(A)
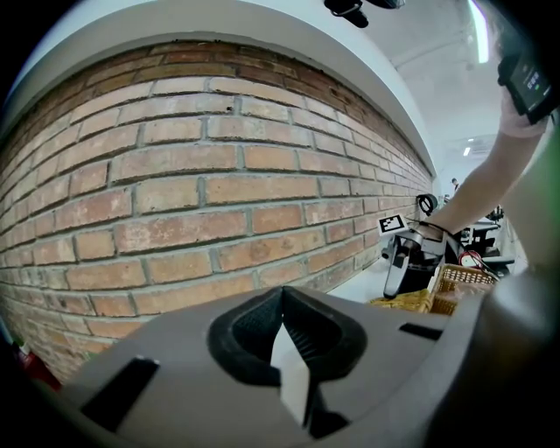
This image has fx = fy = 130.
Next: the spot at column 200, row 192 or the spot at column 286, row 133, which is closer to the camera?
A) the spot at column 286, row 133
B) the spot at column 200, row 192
B)
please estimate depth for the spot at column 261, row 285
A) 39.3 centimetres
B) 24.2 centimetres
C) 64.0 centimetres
B)
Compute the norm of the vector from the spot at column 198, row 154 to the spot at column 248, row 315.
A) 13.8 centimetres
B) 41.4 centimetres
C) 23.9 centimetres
C)
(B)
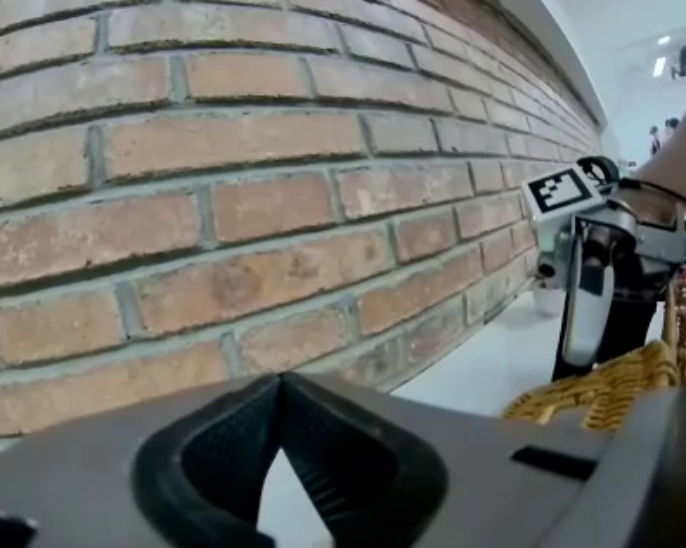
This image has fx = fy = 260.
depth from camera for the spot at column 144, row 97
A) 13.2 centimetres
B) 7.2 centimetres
A)
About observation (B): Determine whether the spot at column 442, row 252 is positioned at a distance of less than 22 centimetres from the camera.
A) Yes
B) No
B)
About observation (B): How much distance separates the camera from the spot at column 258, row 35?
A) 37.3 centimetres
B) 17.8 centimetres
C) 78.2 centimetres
B)
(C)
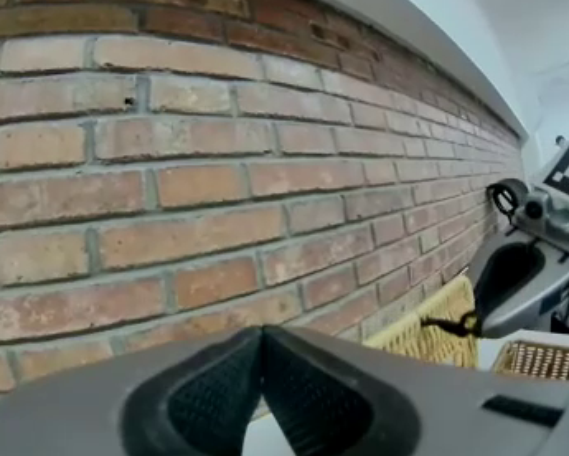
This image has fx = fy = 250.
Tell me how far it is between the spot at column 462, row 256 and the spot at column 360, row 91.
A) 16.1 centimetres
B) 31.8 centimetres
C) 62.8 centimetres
C)
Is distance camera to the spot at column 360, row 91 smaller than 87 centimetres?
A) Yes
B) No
A)
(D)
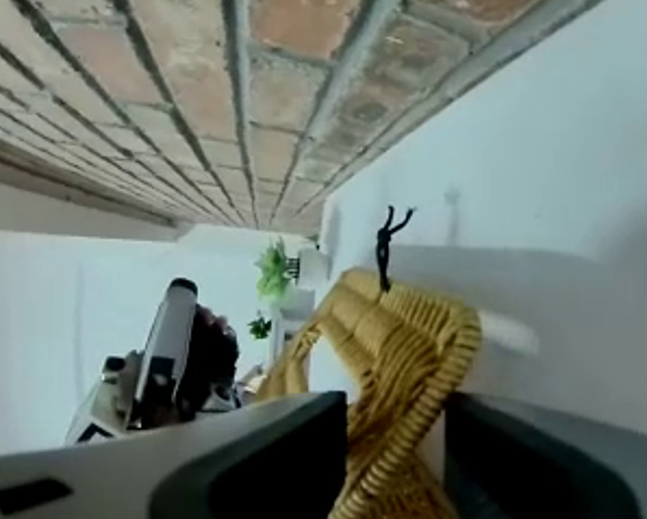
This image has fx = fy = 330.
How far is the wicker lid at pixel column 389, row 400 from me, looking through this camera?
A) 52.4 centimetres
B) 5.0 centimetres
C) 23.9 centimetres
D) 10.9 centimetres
D)
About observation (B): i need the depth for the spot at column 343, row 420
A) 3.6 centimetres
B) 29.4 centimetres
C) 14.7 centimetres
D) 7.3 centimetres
D)
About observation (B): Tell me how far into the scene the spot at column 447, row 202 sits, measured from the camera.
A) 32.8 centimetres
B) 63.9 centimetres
A)
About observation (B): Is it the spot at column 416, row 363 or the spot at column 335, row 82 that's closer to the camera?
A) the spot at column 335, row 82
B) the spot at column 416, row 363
A)
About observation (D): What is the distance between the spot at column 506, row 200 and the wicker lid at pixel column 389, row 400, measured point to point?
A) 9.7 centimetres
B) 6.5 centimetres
A)
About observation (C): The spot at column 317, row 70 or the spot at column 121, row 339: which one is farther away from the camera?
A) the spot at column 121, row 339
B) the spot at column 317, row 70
B)
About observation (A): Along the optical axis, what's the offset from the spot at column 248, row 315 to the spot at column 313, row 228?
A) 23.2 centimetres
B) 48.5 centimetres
A)
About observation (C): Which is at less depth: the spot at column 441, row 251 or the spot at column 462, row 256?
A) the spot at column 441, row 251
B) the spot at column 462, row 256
A)
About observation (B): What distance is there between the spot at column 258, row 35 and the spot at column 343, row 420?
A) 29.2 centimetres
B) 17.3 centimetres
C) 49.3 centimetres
A)
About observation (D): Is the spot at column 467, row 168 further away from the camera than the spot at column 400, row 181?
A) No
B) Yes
A)
